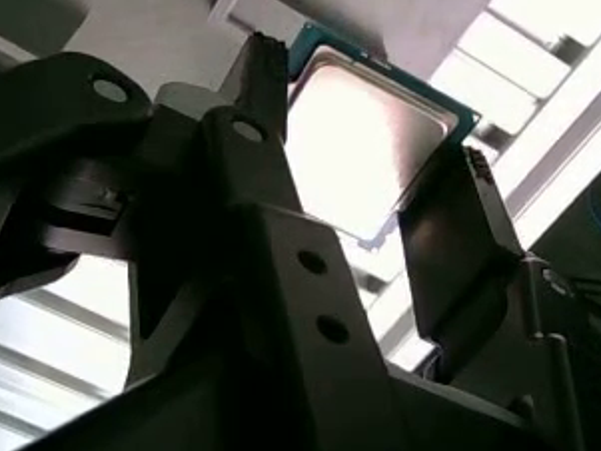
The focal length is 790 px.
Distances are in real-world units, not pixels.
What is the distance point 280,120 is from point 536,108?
0.601 feet

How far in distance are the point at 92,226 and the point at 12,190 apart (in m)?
0.017

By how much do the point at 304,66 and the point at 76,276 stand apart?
0.708 ft

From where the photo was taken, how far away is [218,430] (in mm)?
74

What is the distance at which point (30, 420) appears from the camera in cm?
37.7

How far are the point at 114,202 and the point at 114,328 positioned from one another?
0.805 ft

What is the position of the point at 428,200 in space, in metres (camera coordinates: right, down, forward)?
(0.025, -0.005, 0.153)

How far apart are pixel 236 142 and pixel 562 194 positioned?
0.714 ft

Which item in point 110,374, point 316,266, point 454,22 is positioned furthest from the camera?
point 110,374

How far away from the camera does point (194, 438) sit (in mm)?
72

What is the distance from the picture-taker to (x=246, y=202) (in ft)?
0.313

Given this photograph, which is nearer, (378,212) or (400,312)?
(378,212)

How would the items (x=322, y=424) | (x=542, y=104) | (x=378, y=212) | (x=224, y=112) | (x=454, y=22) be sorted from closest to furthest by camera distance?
(x=322, y=424) → (x=224, y=112) → (x=378, y=212) → (x=454, y=22) → (x=542, y=104)

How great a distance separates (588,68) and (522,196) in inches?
2.16

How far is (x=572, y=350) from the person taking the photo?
100 millimetres

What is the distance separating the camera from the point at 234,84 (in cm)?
13.2

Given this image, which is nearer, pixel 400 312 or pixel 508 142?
pixel 508 142

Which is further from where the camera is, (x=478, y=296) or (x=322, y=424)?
(x=478, y=296)

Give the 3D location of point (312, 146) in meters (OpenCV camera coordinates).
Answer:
(0.002, -0.015, 0.149)

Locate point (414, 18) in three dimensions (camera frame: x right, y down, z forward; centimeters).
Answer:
(3.7, -6.7, 25.3)

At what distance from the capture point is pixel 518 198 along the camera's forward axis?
0.987ft

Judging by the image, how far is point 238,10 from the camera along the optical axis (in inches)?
9.56

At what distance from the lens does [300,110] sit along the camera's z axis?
14.3 cm
